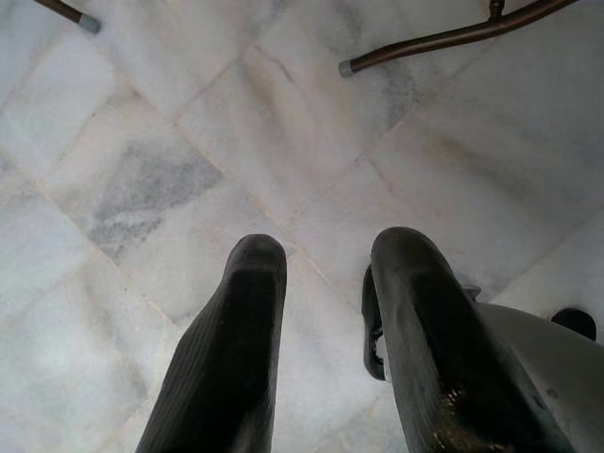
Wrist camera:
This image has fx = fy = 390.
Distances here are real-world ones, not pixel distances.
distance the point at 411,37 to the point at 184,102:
40.0cm
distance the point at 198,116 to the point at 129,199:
18.7cm
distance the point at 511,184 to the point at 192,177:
52.6cm
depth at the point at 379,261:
9.8cm
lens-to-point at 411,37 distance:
64.1cm
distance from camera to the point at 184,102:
66.7cm
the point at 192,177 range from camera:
66.1cm
